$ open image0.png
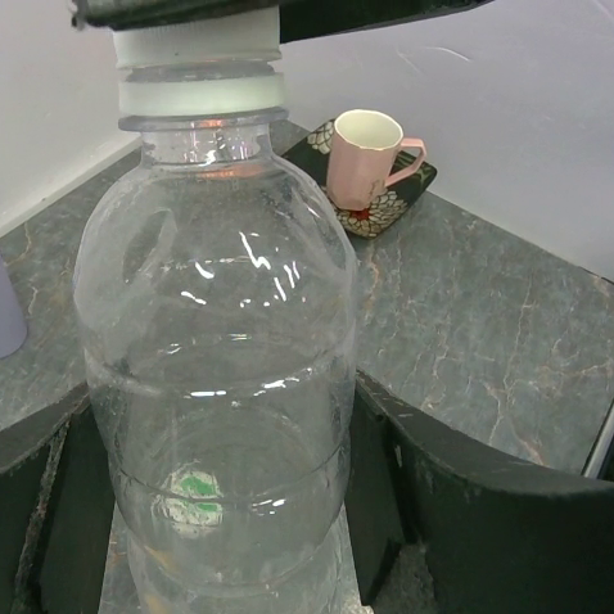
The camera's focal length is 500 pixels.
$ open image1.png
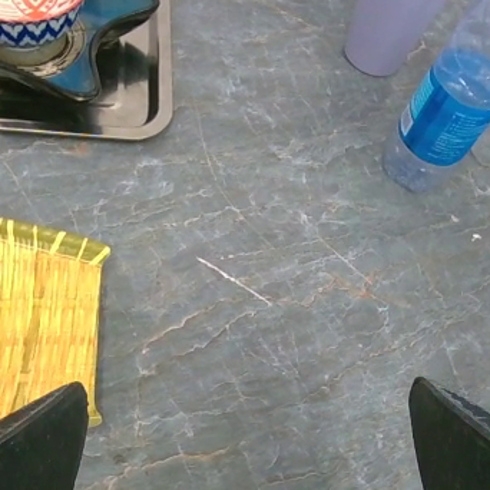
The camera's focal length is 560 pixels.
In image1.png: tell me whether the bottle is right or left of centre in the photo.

right

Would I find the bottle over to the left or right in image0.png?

left

